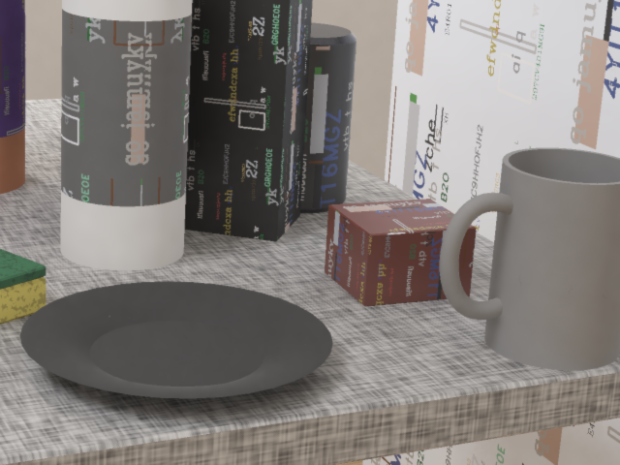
The Euclidean distance from the box seen at column 392, row 251 to point column 200, row 220 measures 0.168 meters.
Looking through the camera, the box seen at column 392, row 251 is about 0.842 meters away.
The camera depth at point column 102, row 347 is 0.757 meters.
Between point column 605, row 305 and point column 25, row 200, the lens is nearest to point column 605, row 305.
The mug seen at column 547, row 260 lies at roughly 0.758 meters from the camera.
The additional distance from the camera to point column 486, row 220, beyond the plate seen at column 176, row 339, is 0.545 meters.
The picture puts point column 200, row 220 at a depth of 0.960 meters.
